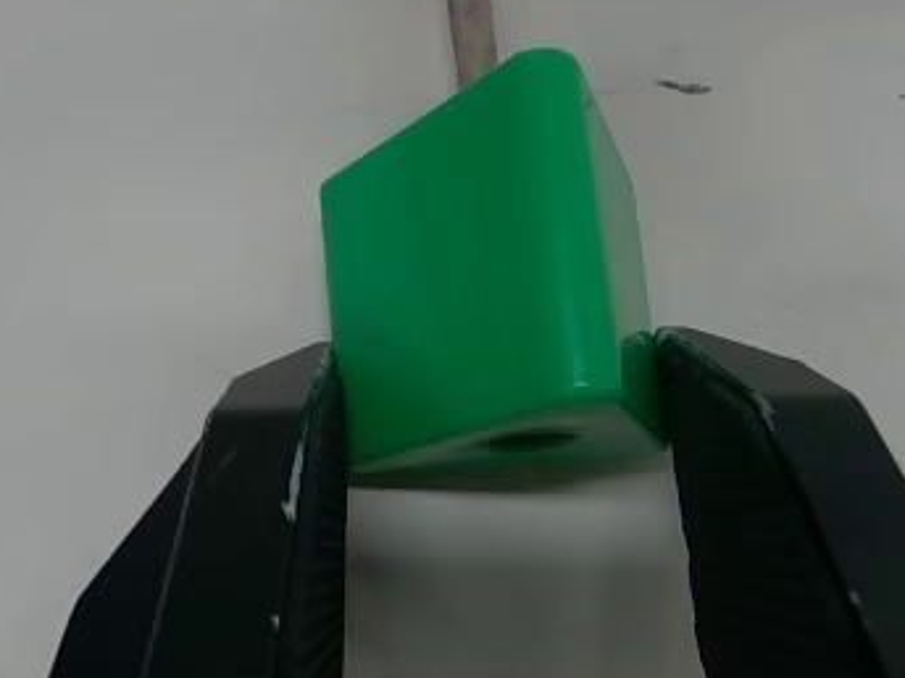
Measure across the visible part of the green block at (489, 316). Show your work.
Actual size ≈ 3.3 cm
Opposite edges: (466, 89), (505, 463)
Apparent size = √((505 - 466)² + (463 - 89)²) = 376 px
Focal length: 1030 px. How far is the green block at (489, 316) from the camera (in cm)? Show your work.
Distance = focal length × actual size / apparent size = 1030 × 3.3 / 376 = 9.0 cm
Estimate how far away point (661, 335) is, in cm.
9.4
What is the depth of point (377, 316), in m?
0.093
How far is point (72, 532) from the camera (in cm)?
9.4
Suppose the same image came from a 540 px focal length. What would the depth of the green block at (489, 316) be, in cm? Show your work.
Distance = focal length × actual size / apparent size = 540 × 3.3 / 376 = 4.7 cm
